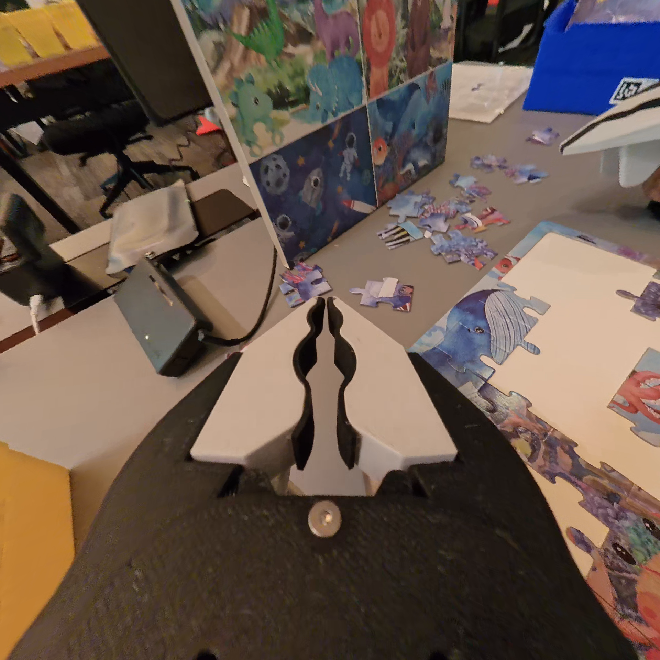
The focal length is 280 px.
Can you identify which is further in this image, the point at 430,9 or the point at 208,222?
the point at 208,222

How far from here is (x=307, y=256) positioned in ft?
1.06

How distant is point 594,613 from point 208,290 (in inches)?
13.02

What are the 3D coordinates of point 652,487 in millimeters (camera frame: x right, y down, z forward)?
(194, 95, 166)

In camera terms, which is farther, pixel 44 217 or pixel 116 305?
pixel 44 217

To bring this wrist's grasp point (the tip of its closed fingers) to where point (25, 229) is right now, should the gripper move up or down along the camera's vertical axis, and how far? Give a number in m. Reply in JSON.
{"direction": "up", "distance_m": 0.089}

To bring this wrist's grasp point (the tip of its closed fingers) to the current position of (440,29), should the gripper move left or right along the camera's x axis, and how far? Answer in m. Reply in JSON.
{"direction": "right", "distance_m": 0.120}

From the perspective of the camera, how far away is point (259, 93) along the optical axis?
0.22m

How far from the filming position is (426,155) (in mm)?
379

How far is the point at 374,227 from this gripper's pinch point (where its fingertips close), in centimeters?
22.7

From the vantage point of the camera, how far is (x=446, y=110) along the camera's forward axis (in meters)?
0.36

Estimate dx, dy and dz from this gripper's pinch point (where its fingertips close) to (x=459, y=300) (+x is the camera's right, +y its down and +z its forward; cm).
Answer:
(12.4, -1.4, 11.1)

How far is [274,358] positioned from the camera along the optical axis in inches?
3.69

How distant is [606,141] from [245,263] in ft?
1.15

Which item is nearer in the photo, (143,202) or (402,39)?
(402,39)

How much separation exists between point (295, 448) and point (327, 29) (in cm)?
32.0

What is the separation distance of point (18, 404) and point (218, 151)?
2.55 m

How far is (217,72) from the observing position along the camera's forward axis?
19.3 cm

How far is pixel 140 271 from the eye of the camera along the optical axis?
0.925ft

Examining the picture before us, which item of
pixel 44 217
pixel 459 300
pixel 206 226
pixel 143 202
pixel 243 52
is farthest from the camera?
pixel 44 217

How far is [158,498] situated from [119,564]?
0.01 m

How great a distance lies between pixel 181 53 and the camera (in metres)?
0.20

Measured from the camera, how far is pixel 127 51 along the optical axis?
0.612ft

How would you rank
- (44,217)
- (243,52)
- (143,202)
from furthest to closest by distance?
(44,217), (143,202), (243,52)

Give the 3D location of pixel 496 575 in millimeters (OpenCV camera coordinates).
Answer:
(26, 39, 44)

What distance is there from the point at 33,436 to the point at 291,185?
0.31 metres

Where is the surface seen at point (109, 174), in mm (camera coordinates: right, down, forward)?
(-1739, -1222, 2180)
